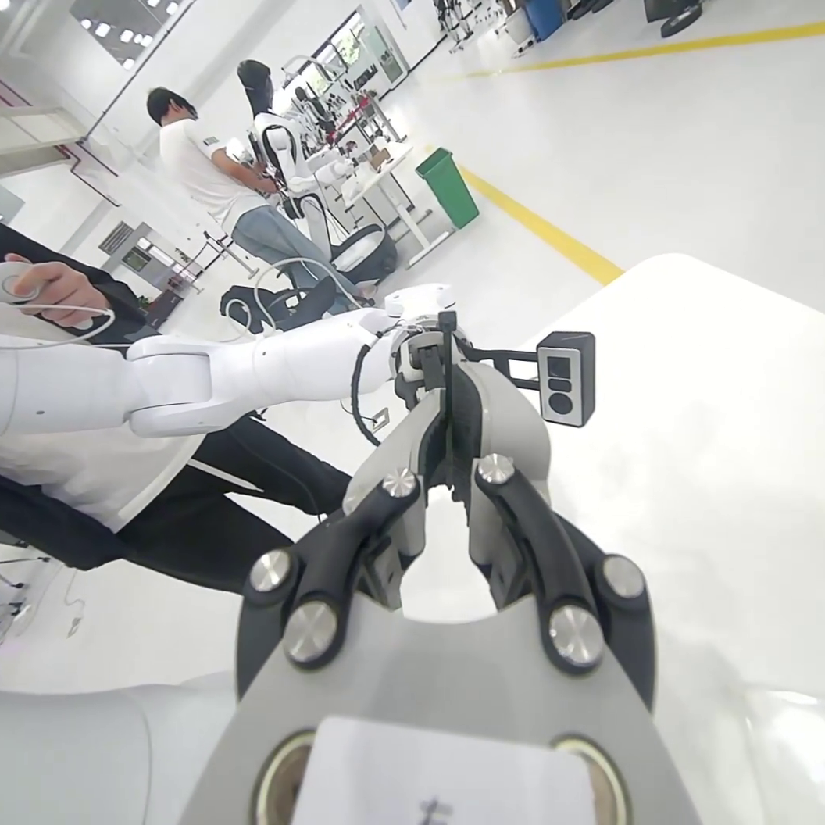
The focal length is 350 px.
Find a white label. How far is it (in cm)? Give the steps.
Location: (369, 772)
Edge pixels: (306, 771), (587, 771)
Span in the image = 587 - 306 = 281 px
True span ~ 3.8 cm
Depth = focal length * true span / span in the image = 350 * 3.8 / 281 = 4.7 cm
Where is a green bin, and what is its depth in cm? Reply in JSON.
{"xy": [438, 170], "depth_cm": 240.6}
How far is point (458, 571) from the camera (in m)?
0.440
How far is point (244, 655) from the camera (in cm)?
6.2
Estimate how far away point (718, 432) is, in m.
0.372
